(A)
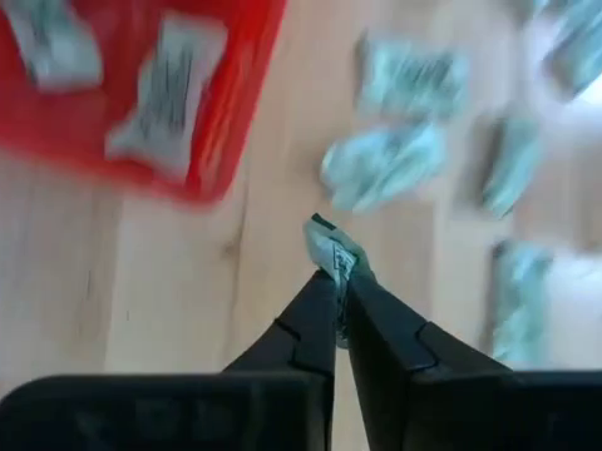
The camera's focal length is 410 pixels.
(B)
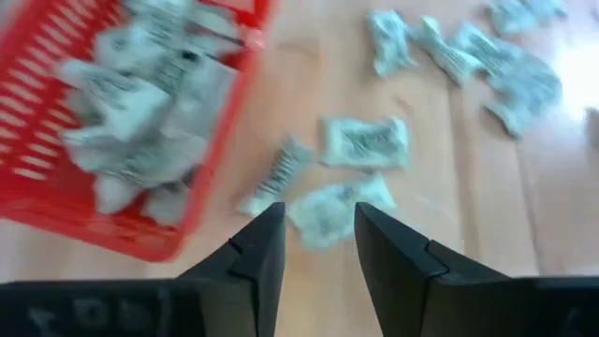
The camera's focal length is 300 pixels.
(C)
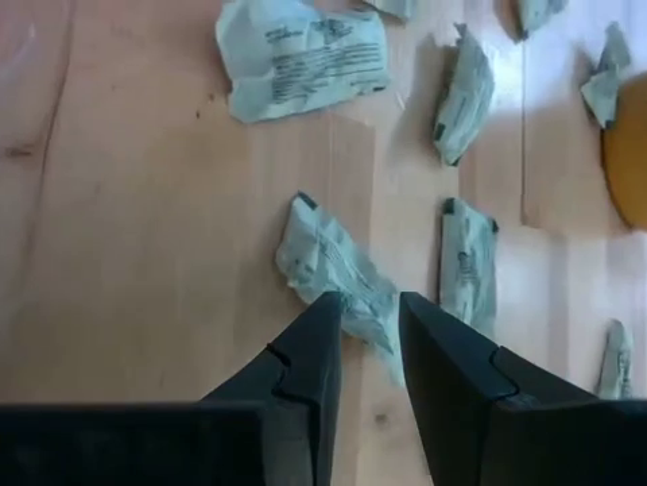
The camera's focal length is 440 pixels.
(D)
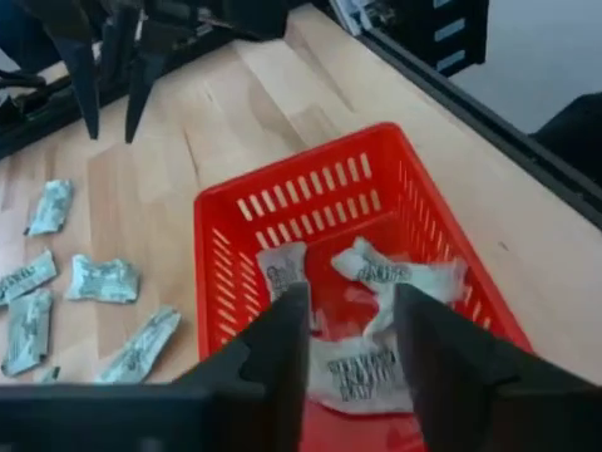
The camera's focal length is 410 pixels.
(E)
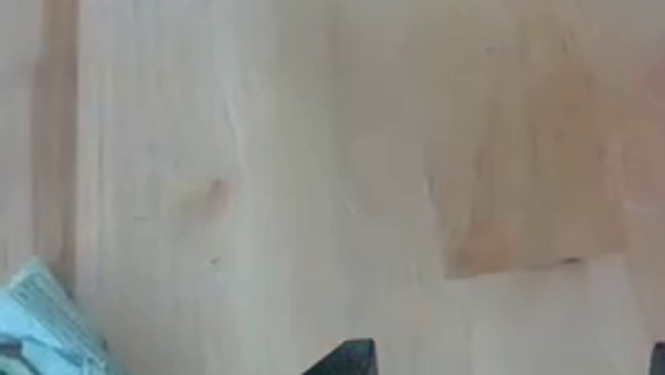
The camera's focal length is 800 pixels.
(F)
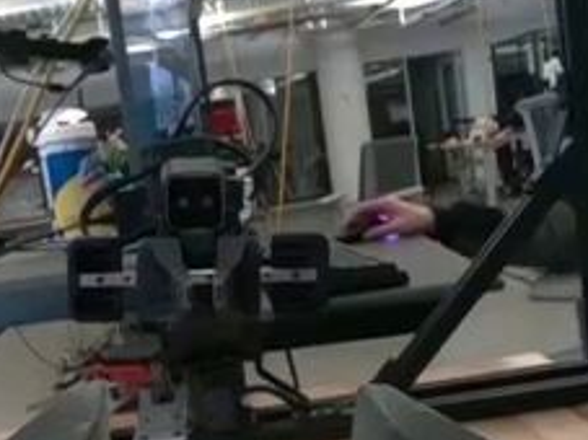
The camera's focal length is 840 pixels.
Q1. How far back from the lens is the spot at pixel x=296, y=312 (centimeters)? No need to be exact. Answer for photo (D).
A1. 9 cm

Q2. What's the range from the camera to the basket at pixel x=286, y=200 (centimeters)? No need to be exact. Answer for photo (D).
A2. 22 cm

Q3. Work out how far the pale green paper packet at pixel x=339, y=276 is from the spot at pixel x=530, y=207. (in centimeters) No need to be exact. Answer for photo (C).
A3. 12 cm

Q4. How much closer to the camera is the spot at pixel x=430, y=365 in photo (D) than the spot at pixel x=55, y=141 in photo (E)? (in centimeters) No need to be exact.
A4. 14 cm

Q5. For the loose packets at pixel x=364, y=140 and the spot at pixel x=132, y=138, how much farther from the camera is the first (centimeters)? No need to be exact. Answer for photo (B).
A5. 4 cm

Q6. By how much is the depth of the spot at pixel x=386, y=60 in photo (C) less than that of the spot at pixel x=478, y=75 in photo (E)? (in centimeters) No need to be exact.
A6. 7 cm

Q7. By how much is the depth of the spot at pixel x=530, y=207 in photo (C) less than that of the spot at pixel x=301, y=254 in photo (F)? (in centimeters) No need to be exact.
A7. 42 cm

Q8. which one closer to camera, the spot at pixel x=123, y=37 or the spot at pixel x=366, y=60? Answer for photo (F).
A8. the spot at pixel x=123, y=37

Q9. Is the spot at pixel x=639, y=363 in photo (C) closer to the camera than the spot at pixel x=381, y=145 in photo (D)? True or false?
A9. false

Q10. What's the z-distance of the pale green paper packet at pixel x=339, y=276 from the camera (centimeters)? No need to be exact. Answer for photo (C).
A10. 12 cm

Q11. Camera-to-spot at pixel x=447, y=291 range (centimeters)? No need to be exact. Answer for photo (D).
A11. 17 cm

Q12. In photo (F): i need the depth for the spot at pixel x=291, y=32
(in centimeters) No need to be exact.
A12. 381 cm

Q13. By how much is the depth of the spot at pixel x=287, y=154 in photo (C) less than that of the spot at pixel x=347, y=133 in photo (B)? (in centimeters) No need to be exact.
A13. 7 cm

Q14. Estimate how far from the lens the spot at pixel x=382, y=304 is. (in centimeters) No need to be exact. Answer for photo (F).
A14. 78 cm

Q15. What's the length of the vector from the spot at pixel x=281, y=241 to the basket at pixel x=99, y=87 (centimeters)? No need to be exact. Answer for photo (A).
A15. 9 cm

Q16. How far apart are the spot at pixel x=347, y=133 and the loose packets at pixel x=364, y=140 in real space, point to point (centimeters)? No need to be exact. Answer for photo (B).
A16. 1 cm

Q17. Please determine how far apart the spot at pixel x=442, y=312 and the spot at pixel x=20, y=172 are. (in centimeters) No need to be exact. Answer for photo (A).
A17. 18 cm

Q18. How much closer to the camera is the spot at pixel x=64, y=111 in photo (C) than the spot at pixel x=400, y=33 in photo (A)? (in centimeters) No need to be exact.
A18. 10 cm

